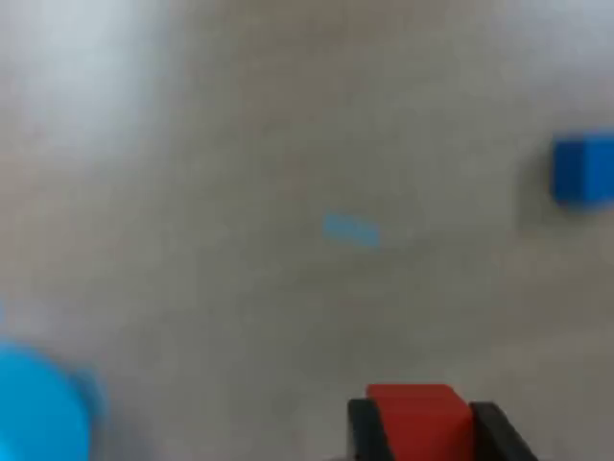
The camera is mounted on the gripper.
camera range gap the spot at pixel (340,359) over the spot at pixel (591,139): 0.036 m
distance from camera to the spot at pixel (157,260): 0.236 m
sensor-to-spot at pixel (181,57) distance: 0.224 m
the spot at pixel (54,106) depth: 0.225 m
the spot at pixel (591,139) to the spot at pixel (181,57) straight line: 0.153 m
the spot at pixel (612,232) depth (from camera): 0.243 m
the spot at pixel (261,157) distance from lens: 0.231 m
